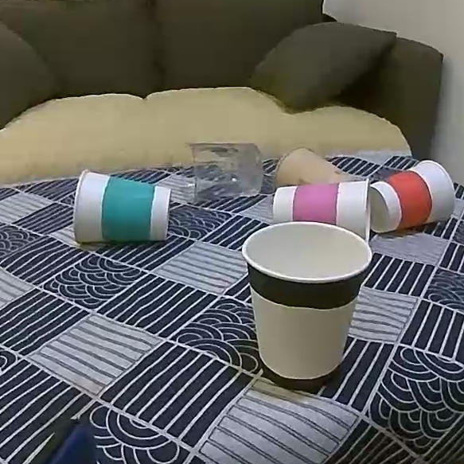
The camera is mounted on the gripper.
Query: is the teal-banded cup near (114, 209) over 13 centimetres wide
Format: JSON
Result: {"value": false}
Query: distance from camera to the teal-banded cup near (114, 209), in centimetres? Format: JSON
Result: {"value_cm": 44.0}
